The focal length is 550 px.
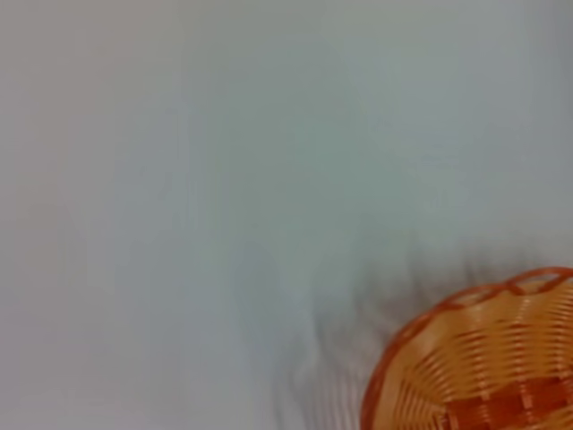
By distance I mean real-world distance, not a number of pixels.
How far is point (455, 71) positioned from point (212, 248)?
0.157 metres

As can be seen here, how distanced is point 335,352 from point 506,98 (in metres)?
0.161

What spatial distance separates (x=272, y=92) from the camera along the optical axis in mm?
275

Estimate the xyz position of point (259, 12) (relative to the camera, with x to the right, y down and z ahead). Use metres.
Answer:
(-0.013, -0.106, 0.280)

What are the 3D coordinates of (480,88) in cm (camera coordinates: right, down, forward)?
(10.2, -7.0, 29.1)

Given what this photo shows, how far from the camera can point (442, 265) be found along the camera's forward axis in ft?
0.902

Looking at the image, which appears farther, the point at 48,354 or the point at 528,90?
the point at 528,90

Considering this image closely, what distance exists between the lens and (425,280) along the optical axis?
0.272 m

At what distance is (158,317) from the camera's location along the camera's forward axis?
25.4 cm

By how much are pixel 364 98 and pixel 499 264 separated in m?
0.108

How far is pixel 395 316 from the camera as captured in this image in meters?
0.267

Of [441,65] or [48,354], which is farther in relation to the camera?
[441,65]

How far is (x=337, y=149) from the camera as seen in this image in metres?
0.276

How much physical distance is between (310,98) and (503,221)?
117 mm

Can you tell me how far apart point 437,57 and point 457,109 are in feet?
0.097

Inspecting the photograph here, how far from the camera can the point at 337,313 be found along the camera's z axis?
0.264 meters

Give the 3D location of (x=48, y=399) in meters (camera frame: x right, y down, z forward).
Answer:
(-0.104, 0.078, 0.244)

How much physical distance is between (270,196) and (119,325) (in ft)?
0.303

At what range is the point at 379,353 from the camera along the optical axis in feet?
0.865

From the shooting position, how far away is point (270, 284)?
26.1cm
